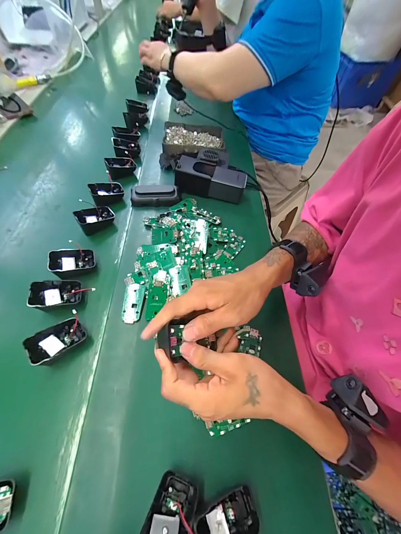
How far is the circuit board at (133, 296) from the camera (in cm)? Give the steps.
Opposite edges: (130, 274), (125, 323)
Real span ≈ 8.1 cm
Apparent span = √((130 - 125)² + (323 - 274)²) = 49 px
Focal length ≈ 220 px
Distance = focal length · real span / apparent span = 220 · 8.1 / 49 = 36.4 cm
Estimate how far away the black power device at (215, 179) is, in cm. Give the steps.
Opposite edges: (174, 171), (245, 188)
Real span ≈ 16.6 cm
Apparent span = √((245 - 174)² + (188 - 171)²) = 73 px
Distance = focal length · real span / apparent span = 220 · 16.6 / 73 = 50.0 cm
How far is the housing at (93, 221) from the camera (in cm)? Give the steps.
Opposite edges: (79, 226), (111, 209)
Real span ≈ 7.2 cm
Apparent span = √((111 - 79)² + (226 - 209)²) = 36 px
Distance = focal length · real span / apparent span = 220 · 7.2 / 36 = 44.0 cm
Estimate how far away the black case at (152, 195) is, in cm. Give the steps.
Opposite edges: (130, 195), (180, 195)
Real span ≈ 10.9 cm
Apparent span = 180 - 130 = 50 px
Distance = focal length · real span / apparent span = 220 · 10.9 / 50 = 48.0 cm
